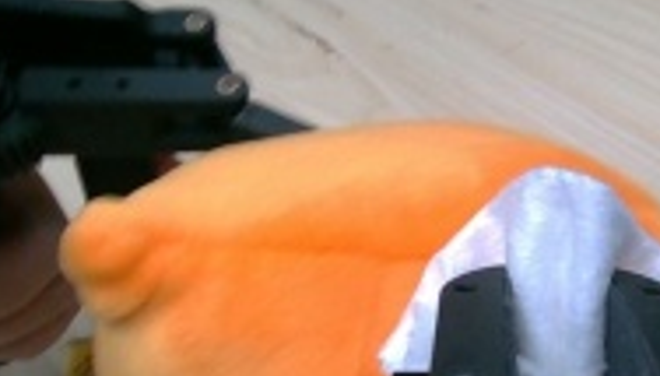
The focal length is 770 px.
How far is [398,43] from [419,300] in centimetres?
30.5

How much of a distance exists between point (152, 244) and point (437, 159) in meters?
0.06

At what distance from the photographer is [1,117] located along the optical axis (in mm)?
185

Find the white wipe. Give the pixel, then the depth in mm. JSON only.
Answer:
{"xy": [559, 289], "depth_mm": 99}

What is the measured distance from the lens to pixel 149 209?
0.496 ft

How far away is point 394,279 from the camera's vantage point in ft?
0.44

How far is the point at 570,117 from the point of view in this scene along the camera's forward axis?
1.089ft

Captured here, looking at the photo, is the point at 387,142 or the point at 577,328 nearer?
the point at 577,328

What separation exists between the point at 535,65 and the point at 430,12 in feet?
0.26

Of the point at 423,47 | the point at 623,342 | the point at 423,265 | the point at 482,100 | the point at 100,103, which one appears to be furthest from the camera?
the point at 423,47

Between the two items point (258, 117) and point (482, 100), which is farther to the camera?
point (482, 100)

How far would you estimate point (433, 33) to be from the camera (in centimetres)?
40.9

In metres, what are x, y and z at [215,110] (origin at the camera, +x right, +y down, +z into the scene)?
(-0.025, -0.018, 0.191)

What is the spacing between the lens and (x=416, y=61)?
39.2 centimetres

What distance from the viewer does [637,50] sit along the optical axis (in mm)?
359

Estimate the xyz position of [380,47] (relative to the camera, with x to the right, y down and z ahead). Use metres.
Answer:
(0.028, -0.072, 0.409)

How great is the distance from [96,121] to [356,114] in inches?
7.50

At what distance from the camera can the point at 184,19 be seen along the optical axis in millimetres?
204
